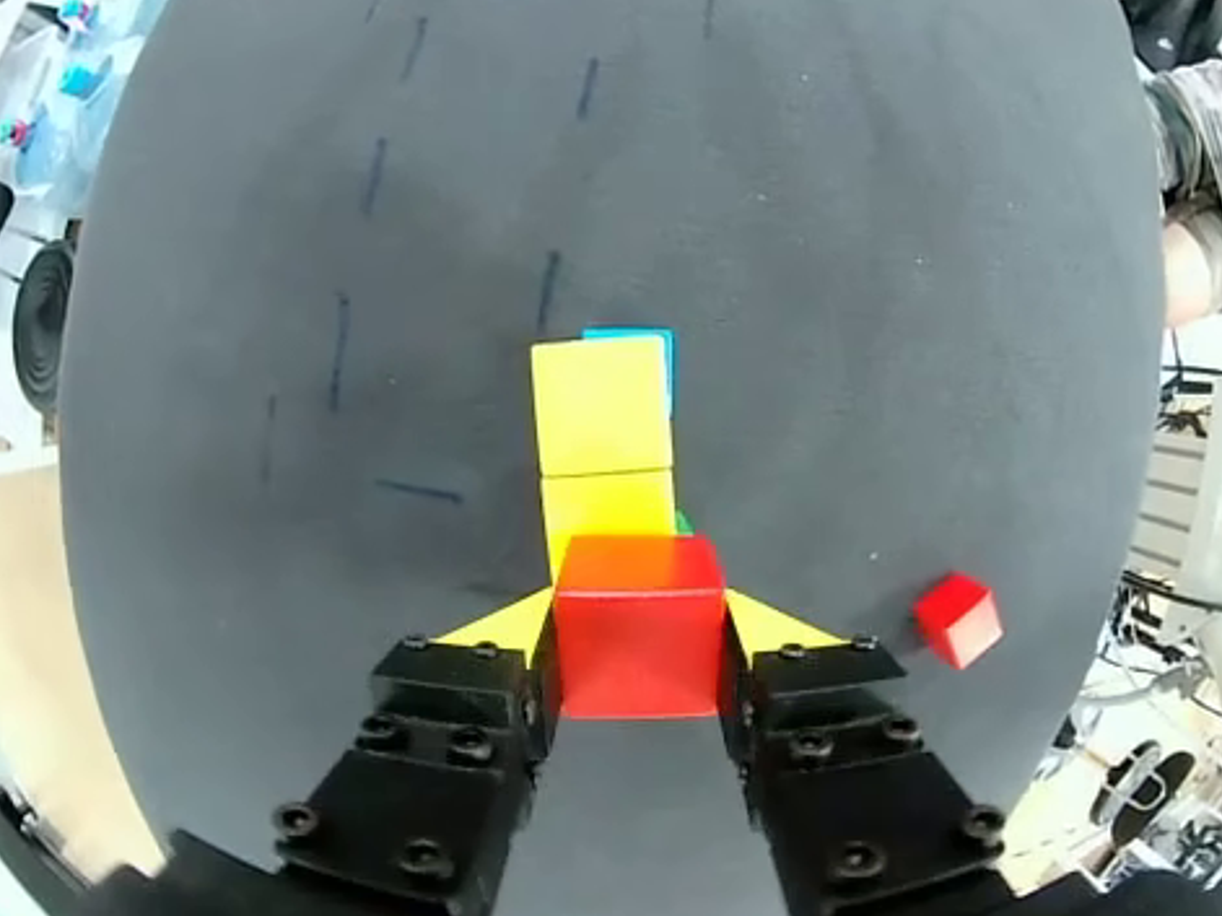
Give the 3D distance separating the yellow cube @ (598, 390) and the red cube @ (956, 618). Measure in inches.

Roughly 7.7 inches in a straight line.

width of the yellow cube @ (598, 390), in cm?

I'd put it at 2.9 centimeters.

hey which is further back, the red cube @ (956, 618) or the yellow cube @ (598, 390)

My answer is the red cube.

